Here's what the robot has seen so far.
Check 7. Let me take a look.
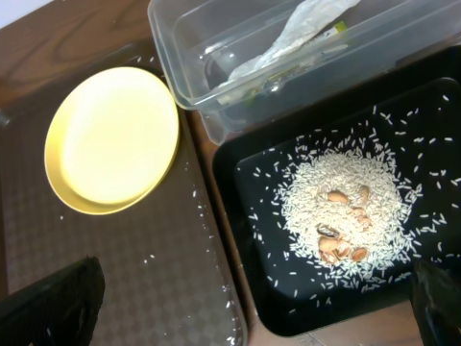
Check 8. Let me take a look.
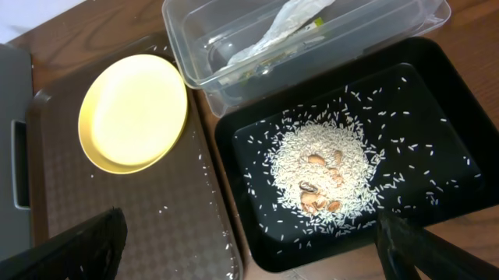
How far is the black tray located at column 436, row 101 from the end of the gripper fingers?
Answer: 305 mm
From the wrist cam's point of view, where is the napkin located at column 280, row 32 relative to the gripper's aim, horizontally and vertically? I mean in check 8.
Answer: Right 41 mm and up 62 mm
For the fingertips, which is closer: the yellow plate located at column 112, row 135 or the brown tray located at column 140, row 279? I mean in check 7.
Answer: The brown tray
